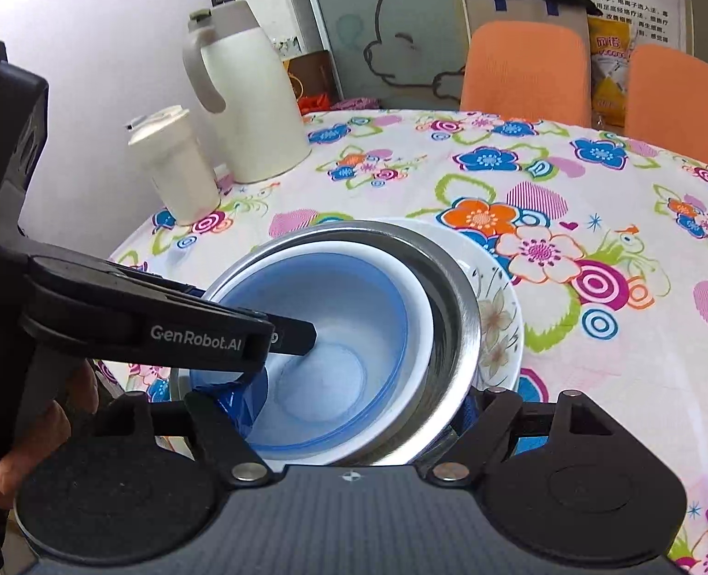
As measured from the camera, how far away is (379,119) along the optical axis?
1.784 feet

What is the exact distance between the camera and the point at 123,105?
1.557 feet

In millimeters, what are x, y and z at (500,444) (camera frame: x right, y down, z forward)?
(33, 35, 66)

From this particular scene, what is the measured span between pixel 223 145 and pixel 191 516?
0.476 m

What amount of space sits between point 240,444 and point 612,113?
1.345 meters

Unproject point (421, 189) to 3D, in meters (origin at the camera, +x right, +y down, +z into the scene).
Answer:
(0.070, -0.102, 0.345)

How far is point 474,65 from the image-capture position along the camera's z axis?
2.533ft

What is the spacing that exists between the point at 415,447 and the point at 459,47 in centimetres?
157.5

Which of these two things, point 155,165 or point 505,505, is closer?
point 505,505

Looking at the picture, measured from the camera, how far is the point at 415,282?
128mm

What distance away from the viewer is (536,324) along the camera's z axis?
20.2cm

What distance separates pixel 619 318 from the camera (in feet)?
0.605

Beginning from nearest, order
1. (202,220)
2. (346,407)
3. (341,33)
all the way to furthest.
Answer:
1. (346,407)
2. (202,220)
3. (341,33)

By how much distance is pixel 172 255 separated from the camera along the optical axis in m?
0.369

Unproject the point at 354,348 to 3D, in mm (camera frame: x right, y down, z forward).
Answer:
(0, 27, 154)

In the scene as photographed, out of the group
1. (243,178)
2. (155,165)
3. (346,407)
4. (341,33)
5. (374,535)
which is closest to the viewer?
(374,535)

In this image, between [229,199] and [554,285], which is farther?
[229,199]

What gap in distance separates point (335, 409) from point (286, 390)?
0.026m

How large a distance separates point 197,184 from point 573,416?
0.442 metres

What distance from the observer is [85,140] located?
441 millimetres

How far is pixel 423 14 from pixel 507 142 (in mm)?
1227

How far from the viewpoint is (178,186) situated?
37.8cm

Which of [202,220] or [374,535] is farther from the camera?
[202,220]
